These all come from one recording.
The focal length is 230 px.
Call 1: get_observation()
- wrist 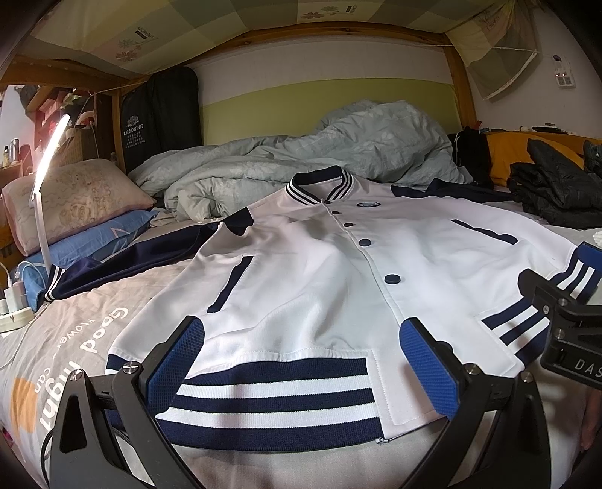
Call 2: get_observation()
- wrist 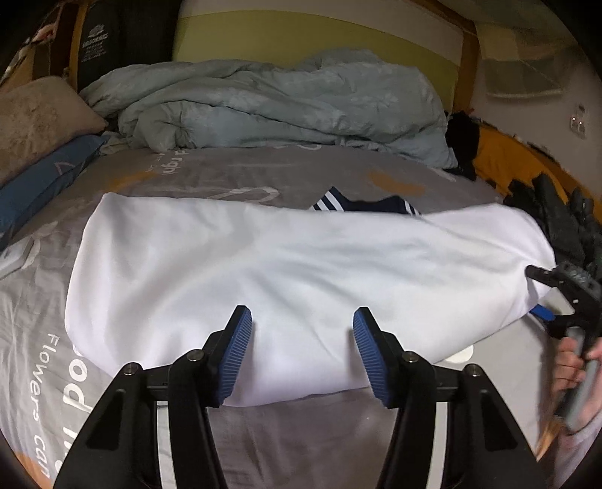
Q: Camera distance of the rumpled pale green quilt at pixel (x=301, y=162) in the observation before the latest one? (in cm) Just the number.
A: 71.2
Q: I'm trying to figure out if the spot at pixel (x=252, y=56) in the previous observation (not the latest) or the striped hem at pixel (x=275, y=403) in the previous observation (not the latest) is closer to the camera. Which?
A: striped hem at pixel (x=275, y=403) in the previous observation (not the latest)
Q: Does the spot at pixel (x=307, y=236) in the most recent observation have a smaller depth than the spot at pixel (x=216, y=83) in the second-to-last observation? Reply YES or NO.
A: YES
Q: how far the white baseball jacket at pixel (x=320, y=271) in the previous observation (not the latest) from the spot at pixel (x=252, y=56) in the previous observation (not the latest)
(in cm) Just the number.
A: 117.5
